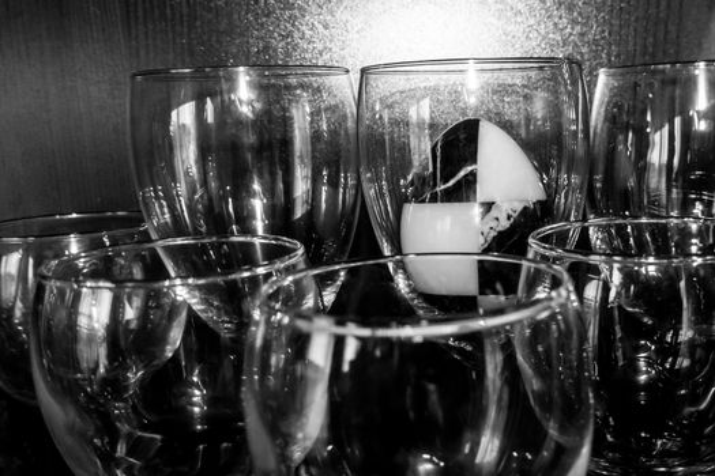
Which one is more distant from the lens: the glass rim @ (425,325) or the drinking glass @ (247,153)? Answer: the drinking glass
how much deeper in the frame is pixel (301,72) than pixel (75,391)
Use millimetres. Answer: 94 mm
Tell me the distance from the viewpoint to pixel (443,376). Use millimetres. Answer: 301 mm
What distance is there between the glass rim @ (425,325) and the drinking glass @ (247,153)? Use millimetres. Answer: 168 mm
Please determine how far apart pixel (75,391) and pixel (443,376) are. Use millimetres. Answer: 112 mm
